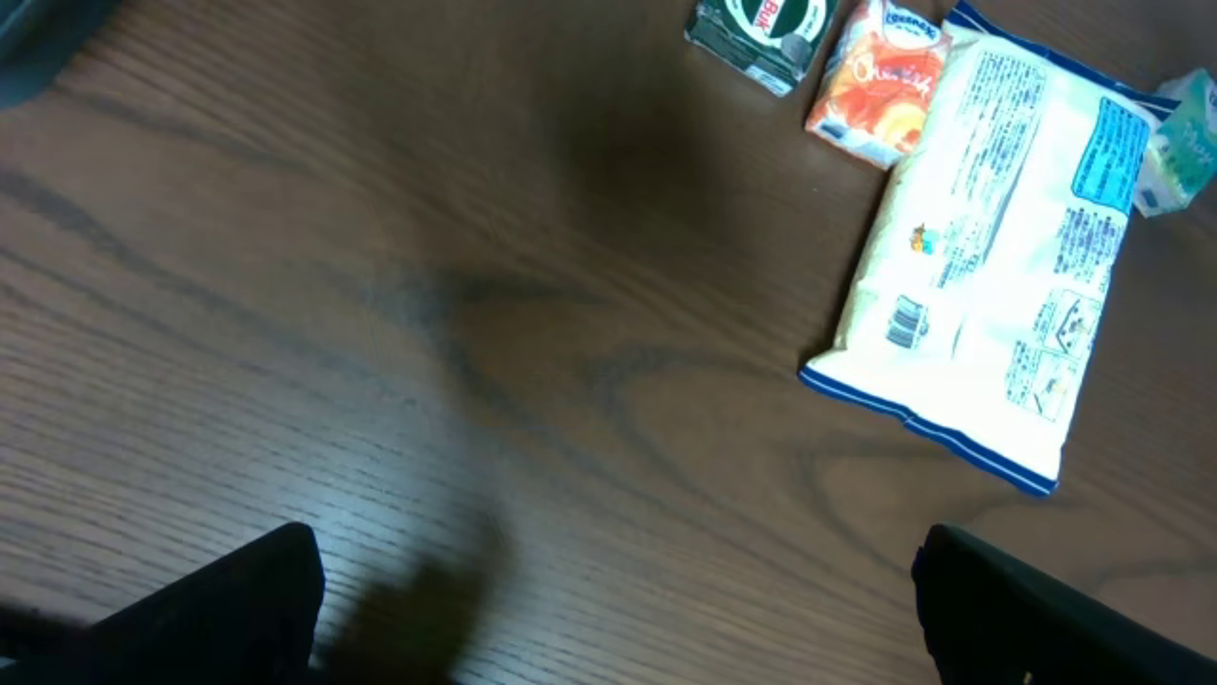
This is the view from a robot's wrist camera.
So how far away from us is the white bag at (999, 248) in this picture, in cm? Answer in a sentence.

Looking through the camera, the white bag at (999, 248) is about 29.8 cm away.

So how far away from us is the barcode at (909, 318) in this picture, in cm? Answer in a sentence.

Looking through the camera, the barcode at (909, 318) is about 29.5 cm away.

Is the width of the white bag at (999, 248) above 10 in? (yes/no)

No

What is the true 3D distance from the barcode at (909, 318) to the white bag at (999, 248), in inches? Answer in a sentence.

The real-world distance between the barcode at (909, 318) and the white bag at (999, 248) is approximately 2.3 in.

